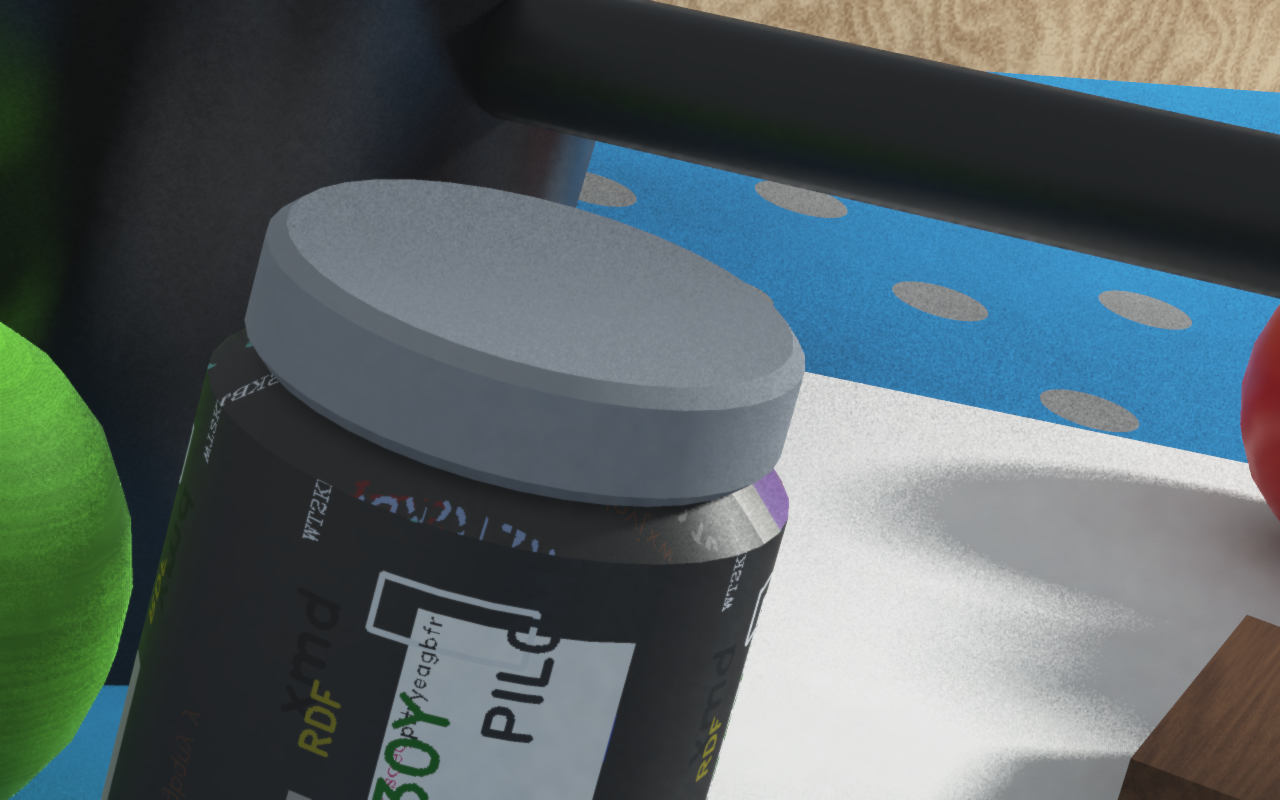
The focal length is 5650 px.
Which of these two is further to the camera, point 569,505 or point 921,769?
point 921,769

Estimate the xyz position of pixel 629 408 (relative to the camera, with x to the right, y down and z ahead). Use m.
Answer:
(-0.001, 0.001, 0.637)

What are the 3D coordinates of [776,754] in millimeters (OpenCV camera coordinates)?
(21, 56, 888)

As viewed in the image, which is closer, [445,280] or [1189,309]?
[445,280]

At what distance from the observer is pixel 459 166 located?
0.844 m

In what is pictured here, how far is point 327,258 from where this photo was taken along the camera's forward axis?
25.67 inches

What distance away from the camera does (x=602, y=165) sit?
115.4 cm

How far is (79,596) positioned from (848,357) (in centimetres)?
35.2

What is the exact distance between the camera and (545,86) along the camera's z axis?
2.720ft

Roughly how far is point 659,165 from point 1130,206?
15.49 inches

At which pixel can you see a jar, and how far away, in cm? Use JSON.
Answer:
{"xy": [465, 513], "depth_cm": 63.9}

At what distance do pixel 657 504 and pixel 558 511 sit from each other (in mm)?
13

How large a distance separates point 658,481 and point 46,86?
0.622 ft

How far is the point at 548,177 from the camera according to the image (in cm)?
87.0

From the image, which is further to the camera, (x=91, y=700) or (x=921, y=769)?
(x=921, y=769)

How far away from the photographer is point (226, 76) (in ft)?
2.657

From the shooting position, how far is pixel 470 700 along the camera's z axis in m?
0.644

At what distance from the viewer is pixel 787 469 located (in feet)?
3.319
